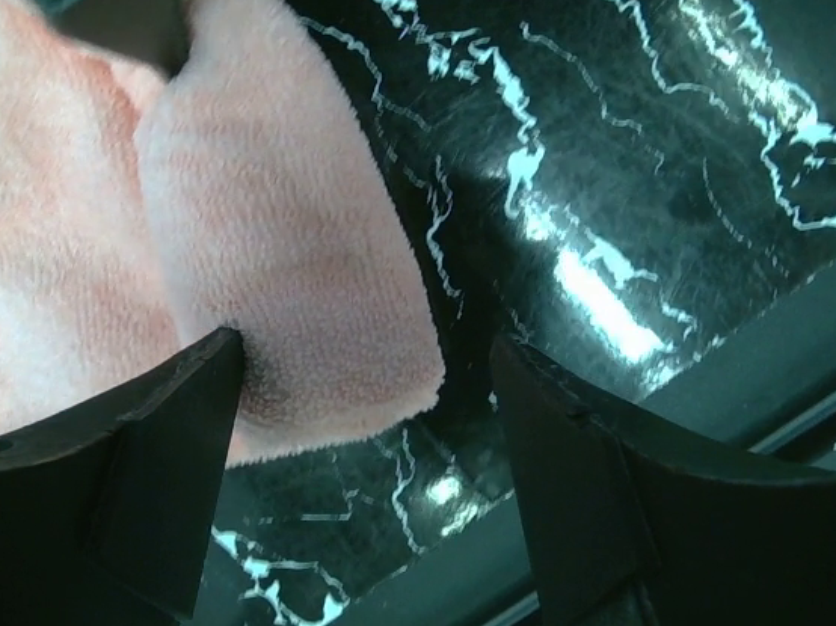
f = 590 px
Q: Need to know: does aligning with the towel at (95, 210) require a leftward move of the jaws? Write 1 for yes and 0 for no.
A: 1
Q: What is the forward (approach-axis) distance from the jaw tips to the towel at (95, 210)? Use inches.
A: 2.0
